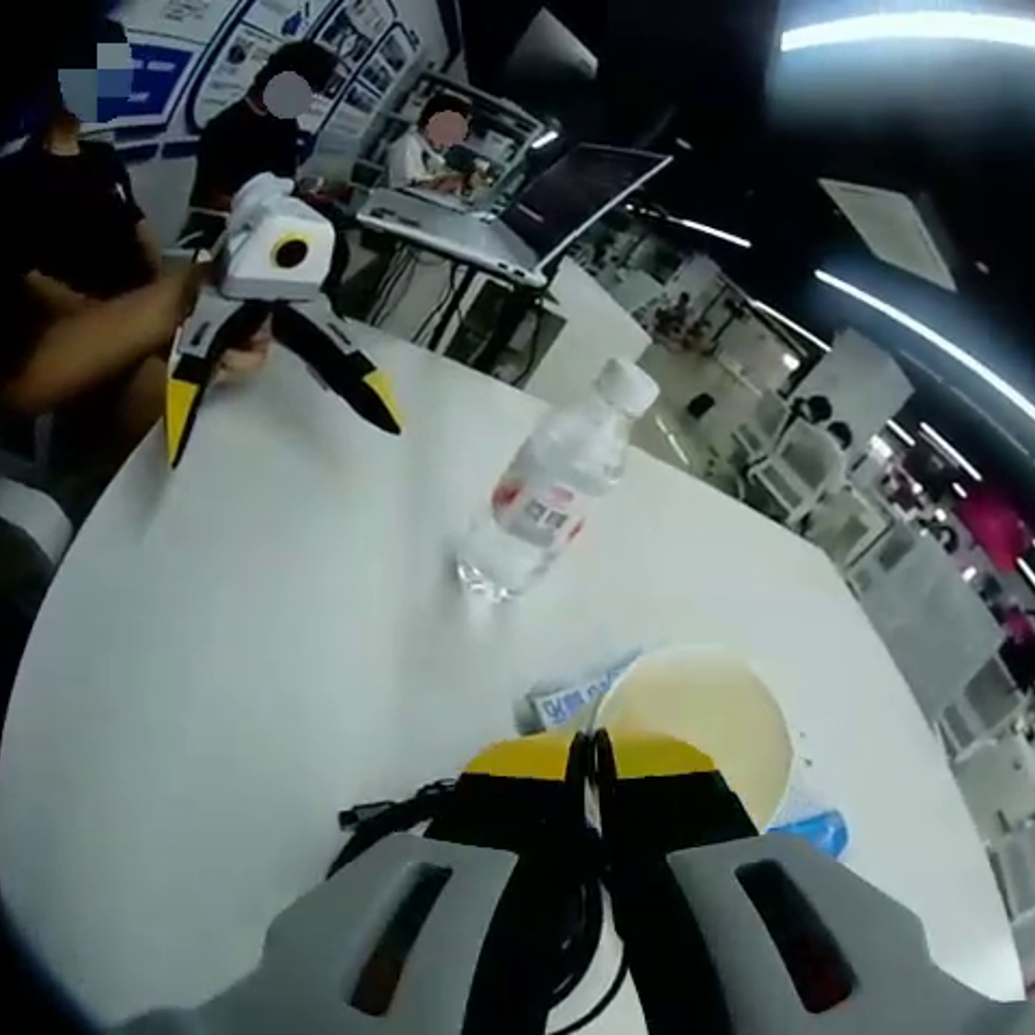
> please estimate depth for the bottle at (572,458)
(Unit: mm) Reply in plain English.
The distance from the camera to the bottle at (572,458) is 240 mm.
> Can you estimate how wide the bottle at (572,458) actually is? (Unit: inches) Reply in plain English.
Edge to edge, the bottle at (572,458) spans 2.0 in.
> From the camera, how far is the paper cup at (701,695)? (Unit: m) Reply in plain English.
Looking through the camera, the paper cup at (701,695) is about 0.135 m away.
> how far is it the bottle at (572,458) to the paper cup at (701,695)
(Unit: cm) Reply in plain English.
The segment joining the bottle at (572,458) and the paper cup at (701,695) has a length of 14.5 cm.
